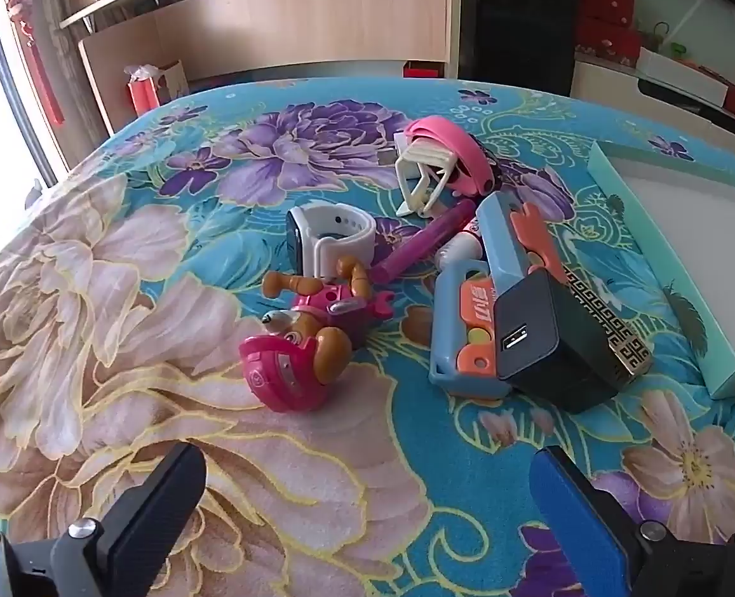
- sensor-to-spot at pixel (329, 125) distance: 359 millimeters
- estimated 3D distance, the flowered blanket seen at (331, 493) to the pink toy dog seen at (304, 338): 61 millimeters
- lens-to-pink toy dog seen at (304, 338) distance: 148 millimeters
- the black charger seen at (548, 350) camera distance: 121 millimeters
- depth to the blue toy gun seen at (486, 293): 177 millimeters
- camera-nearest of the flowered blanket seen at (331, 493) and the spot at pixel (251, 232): the flowered blanket seen at (331, 493)
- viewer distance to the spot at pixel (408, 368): 171 millimeters
